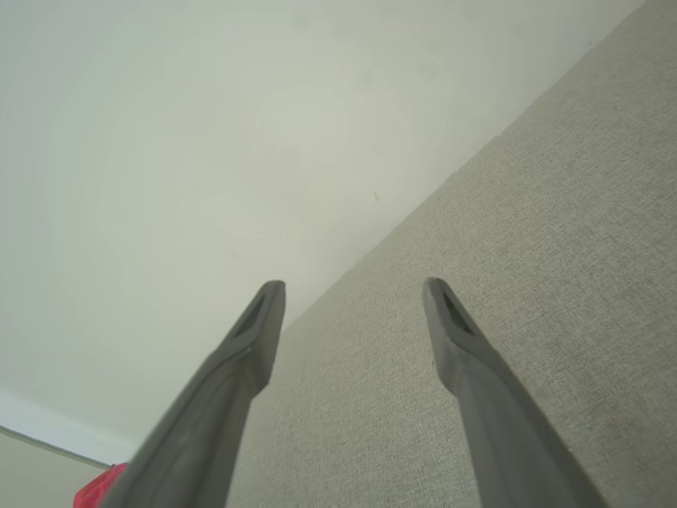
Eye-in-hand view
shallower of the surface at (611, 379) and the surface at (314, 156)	The surface at (611, 379).
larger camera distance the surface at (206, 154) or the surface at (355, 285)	The surface at (206, 154).
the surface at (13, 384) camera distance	98.1 cm.
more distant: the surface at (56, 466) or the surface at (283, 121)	The surface at (56, 466).
